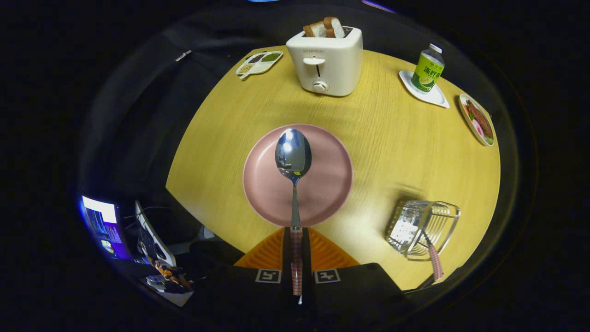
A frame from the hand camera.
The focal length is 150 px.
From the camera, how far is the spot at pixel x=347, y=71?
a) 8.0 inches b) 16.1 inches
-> a) 8.0 inches
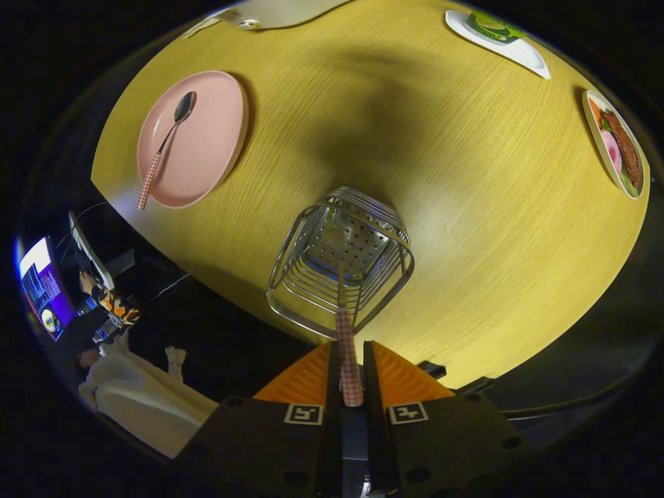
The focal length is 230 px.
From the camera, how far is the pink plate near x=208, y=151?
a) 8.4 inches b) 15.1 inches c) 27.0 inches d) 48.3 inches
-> a) 8.4 inches
